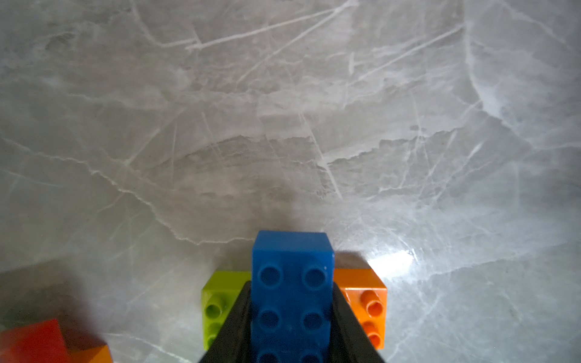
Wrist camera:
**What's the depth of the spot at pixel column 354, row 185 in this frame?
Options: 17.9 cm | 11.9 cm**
11.9 cm

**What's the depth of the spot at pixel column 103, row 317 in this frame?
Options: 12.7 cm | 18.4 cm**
12.7 cm

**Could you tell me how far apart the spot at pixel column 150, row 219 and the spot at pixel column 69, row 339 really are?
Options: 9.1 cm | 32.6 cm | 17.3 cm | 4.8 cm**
9.1 cm

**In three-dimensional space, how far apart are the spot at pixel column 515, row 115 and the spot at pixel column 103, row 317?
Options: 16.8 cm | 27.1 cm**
27.1 cm

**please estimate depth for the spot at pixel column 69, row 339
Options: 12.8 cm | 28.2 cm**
12.8 cm

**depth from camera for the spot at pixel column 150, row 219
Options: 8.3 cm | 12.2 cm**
12.2 cm

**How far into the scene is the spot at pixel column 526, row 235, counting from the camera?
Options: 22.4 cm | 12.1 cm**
12.1 cm

